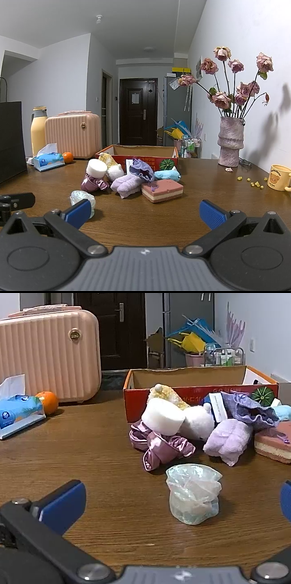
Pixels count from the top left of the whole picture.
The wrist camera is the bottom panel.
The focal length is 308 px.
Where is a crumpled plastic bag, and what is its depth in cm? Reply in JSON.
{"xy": [194, 492], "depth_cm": 31.1}
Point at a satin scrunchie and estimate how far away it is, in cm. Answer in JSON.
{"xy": [159, 447], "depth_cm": 41.8}
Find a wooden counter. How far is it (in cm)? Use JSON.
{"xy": [63, 454], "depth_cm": 48.9}
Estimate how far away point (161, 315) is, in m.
4.910
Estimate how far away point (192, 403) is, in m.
0.627
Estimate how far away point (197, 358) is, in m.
2.890
